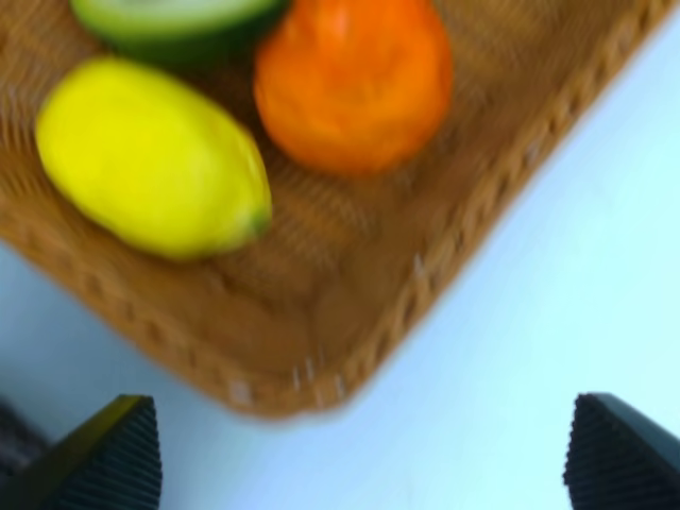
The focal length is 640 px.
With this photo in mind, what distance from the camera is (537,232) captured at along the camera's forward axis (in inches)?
11.25

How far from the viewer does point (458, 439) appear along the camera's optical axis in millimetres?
274

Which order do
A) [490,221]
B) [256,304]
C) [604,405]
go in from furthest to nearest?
[256,304], [490,221], [604,405]

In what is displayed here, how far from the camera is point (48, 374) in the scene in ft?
0.906

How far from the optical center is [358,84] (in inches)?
8.76

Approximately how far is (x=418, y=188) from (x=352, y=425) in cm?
10.4

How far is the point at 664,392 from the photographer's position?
0.278 metres

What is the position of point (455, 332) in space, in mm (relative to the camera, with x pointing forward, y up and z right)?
(280, -35, 50)

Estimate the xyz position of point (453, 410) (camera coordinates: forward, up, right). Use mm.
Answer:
(276, -68, 48)

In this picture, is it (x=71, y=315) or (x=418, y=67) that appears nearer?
(x=418, y=67)

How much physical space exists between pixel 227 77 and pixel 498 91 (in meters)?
0.118

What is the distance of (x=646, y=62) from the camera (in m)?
0.296

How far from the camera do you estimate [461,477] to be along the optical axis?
0.892ft

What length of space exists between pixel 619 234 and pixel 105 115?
21.5cm

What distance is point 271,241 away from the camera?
0.895 feet

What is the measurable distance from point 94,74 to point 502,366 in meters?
0.197

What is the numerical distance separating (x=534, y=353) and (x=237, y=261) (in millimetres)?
133

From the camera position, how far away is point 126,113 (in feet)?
0.709

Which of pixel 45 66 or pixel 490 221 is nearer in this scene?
pixel 490 221

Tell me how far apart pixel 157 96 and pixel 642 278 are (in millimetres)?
213

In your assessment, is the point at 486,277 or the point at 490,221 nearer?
the point at 490,221

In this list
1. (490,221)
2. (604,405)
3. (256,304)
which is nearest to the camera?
(604,405)

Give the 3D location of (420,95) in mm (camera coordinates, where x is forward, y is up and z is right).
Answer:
(232, 56, 29)
